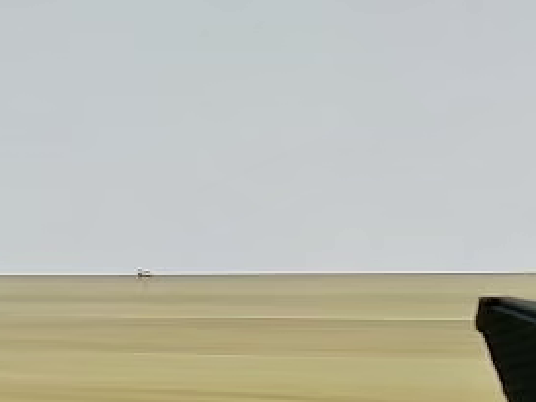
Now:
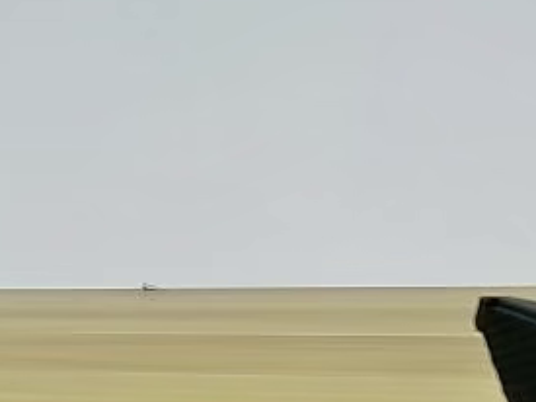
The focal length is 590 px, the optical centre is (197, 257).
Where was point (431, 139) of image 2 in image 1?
[425, 126]
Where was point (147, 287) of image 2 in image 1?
[143, 274]
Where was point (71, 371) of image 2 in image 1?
[62, 351]
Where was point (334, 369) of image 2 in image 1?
[321, 350]
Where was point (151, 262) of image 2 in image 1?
[146, 249]
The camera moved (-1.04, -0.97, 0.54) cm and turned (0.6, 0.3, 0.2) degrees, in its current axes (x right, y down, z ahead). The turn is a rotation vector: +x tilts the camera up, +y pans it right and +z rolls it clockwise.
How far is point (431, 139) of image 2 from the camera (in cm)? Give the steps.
In image 1: (425, 126)
Lens distortion: small
With the camera's turn undone = (425, 126) rotated by (-0.6, -0.3, -0.2) degrees = (420, 132)
Parallax in x = 420 − 431 = -11 px
Pixels from centre = 420 − 197 = 223 px
Depth = (focal length × move right − pixels from centre × move ahead) / parallax = (590 × (-1.04) − 223 × 0.54) / (-11) = (-613.6 − 120.42) / (-11) = -734.02 / (-11) = 66.7 cm
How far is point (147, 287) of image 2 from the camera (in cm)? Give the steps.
In image 1: (143, 274)
Lens distortion: small
With the camera's turn undone = (143, 274) rotated by (-0.6, -0.3, -0.2) degrees = (140, 280)
Parallax in x = 140 − 147 = -7 px, too small to triangulate
Depth by eye ≈ 78.0 cm
